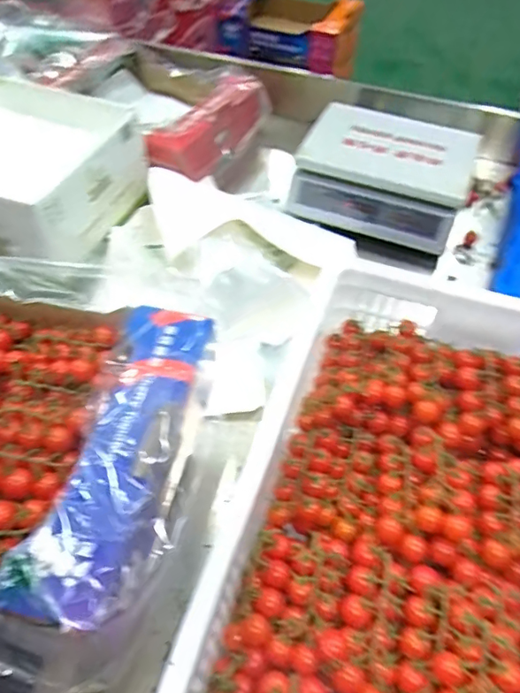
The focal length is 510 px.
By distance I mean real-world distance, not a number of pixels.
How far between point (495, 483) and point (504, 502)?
2.1 cm

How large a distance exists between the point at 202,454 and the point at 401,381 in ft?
0.887

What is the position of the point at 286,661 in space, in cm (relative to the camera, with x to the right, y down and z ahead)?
(2.4, 27.8, 45.2)

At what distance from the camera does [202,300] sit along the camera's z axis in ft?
2.482

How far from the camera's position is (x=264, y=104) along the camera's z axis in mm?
1114

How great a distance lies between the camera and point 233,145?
42.34 inches

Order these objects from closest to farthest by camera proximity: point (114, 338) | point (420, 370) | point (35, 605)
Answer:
1. point (35, 605)
2. point (114, 338)
3. point (420, 370)

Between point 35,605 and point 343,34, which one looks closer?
point 35,605

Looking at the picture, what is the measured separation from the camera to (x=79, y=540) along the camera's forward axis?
38.4cm

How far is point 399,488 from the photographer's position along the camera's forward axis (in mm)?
544

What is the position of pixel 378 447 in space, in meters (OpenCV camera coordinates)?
(0.135, 0.115, 0.585)

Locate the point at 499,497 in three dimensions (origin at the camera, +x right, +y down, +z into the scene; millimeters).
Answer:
(251, 158, 539)

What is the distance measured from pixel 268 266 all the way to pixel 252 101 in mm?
535

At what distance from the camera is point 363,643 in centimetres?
45.5

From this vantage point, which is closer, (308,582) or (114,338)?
(308,582)

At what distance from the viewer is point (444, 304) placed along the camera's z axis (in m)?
0.649

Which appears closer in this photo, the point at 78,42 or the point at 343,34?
the point at 78,42

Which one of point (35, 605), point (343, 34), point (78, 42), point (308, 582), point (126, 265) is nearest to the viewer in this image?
point (35, 605)

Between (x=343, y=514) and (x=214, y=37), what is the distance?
5.735 feet

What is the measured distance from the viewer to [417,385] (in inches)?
23.49

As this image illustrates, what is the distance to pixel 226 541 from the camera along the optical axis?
43.1cm

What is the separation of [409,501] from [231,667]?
0.233 m

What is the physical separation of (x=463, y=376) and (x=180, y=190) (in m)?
0.630
